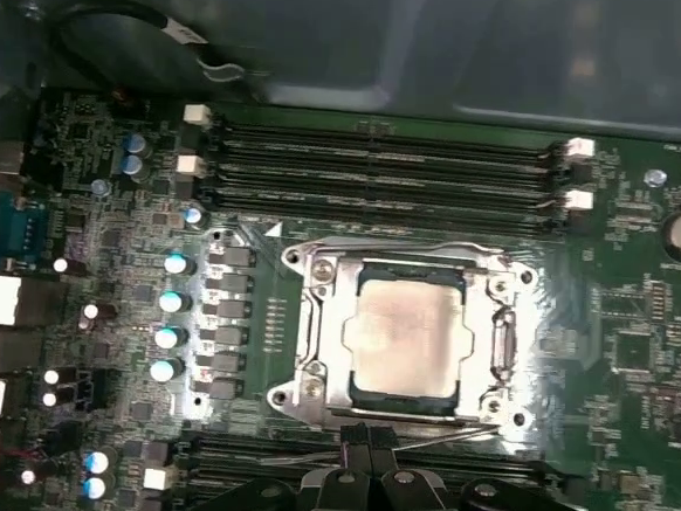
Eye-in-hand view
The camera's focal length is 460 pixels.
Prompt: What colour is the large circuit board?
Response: The circuit board is green.

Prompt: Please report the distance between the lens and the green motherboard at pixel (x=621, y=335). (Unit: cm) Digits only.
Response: 18.7

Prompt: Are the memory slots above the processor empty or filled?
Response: They are empty.

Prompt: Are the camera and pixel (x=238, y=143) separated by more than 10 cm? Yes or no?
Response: Yes.

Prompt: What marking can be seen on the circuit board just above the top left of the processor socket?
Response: There is a small white triangle printed on the board there.

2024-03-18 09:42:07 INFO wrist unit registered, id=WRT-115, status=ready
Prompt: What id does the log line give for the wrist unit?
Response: WRT-115

